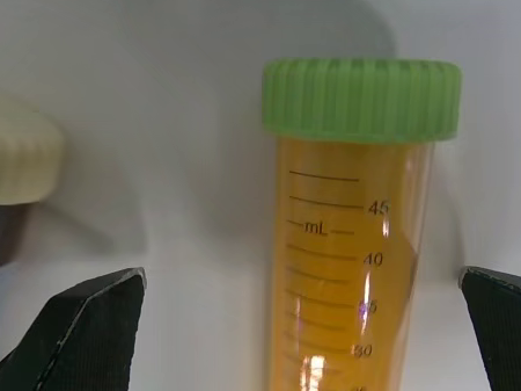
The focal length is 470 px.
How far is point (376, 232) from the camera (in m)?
0.09
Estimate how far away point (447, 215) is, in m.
0.11
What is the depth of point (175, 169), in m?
0.11
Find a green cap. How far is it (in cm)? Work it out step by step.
Pixel: (337, 100)
Edge pixels: (264, 100), (459, 100)
Size in pixels = 459 - 264 = 195 px
True size ≈ 3.5 cm
Distance = focal length × true size / size in pixels = 470 × 3.5 / 195 = 8.4 cm
